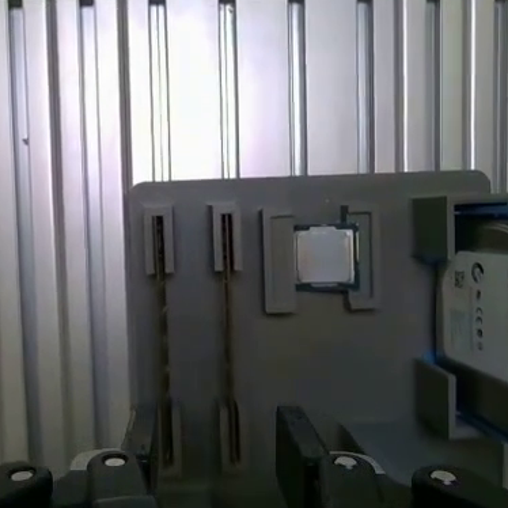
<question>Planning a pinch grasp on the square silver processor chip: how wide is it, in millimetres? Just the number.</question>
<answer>31</answer>
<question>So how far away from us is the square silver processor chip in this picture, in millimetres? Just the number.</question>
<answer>294</answer>
